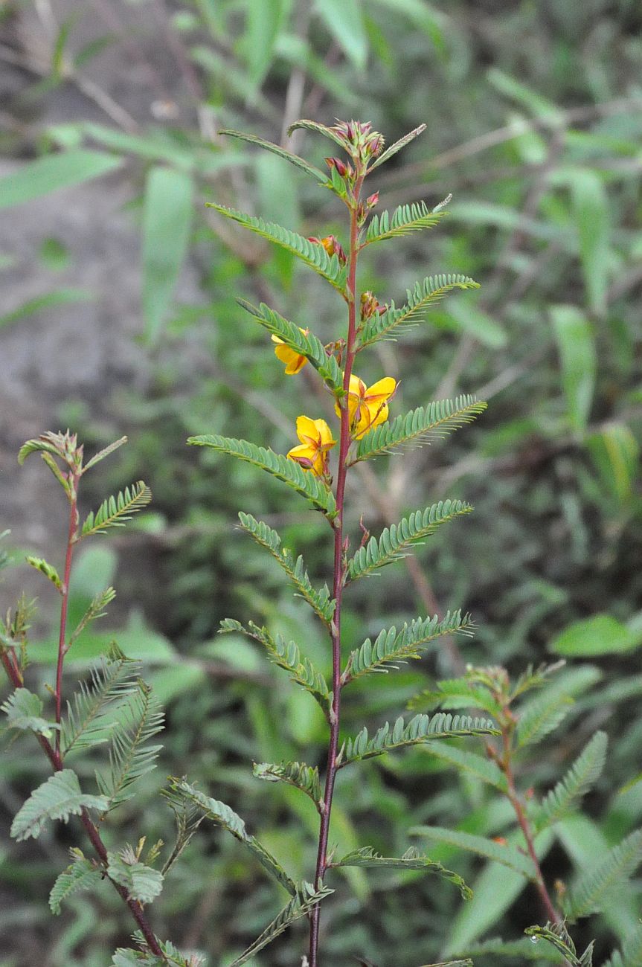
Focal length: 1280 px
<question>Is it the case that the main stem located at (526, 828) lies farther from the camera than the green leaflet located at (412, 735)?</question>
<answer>Yep</answer>
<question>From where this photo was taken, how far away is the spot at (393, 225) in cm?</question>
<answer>40.3</answer>
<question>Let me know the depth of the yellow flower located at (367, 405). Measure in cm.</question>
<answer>42.3</answer>
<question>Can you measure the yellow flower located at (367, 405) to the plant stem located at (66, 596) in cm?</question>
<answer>11.6</answer>
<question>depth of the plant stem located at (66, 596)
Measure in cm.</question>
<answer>40.0</answer>
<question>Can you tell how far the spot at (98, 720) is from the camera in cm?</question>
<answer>40.7</answer>
